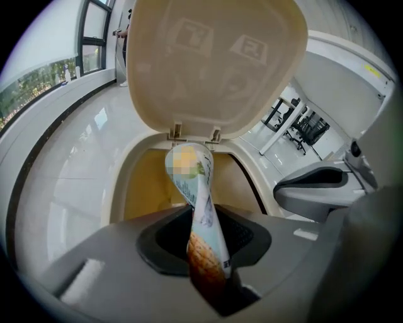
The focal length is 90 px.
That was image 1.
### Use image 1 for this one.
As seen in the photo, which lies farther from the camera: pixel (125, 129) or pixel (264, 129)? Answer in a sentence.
Pixel (264, 129) is farther.

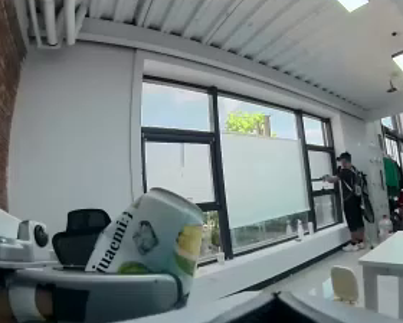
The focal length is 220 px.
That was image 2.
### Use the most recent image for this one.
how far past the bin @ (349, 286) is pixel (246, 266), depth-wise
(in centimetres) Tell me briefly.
Estimated 135.8 cm.

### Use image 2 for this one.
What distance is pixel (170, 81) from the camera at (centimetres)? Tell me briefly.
262.5 cm or so.

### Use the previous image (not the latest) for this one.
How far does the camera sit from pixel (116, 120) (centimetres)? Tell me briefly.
About 67.3 cm.

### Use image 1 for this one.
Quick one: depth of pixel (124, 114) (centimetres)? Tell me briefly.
Depth: 74.9 cm.

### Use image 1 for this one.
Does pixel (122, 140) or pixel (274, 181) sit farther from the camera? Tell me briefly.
Looks like pixel (274, 181).

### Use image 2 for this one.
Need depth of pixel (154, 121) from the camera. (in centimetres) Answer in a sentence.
I'd say 249.0 cm.

